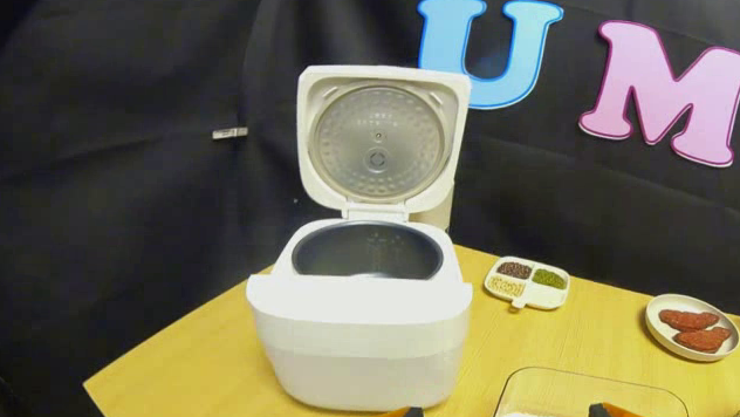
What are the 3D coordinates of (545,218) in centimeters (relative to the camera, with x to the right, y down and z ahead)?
(38.5, 2.1, 76.3)

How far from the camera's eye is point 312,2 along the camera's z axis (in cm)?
90.2

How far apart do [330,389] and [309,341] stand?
81 millimetres

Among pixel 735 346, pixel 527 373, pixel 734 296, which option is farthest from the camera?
pixel 734 296

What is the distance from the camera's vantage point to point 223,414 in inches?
15.25

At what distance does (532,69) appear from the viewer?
2.312 feet

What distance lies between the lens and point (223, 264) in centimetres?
111.8

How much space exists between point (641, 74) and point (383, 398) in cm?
80.2

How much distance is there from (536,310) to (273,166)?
0.830 meters

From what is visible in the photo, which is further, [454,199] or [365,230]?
[454,199]

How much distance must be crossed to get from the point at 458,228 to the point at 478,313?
0.317 meters

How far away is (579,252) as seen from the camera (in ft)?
2.424

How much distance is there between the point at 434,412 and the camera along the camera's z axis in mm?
390

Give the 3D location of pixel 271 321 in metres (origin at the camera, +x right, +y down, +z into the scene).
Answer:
(-0.102, 0.117, 0.341)

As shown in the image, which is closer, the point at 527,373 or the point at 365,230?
the point at 527,373

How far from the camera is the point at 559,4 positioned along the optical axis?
24.72 inches

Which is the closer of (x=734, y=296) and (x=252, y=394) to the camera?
(x=252, y=394)

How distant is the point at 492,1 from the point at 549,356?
0.830 meters

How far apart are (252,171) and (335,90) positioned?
65.5cm

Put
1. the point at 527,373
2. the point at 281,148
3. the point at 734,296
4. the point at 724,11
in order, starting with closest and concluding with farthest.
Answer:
the point at 527,373
the point at 724,11
the point at 734,296
the point at 281,148

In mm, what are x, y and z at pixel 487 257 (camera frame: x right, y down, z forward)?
(260, 123, 795)

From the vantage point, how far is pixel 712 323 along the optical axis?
45.5cm

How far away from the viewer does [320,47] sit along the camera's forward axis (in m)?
0.929
